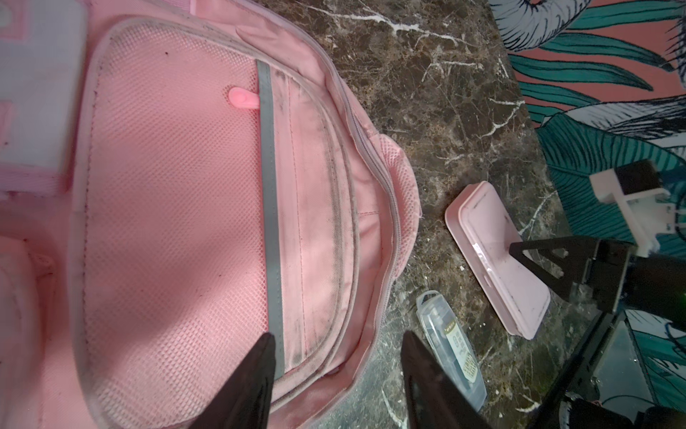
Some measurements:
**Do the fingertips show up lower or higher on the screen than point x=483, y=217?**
lower

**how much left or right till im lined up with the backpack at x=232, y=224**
left 6.5 cm

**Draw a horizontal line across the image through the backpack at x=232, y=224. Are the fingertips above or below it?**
below

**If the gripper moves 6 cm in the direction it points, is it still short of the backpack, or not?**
yes

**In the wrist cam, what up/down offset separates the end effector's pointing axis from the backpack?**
up 0.9 cm

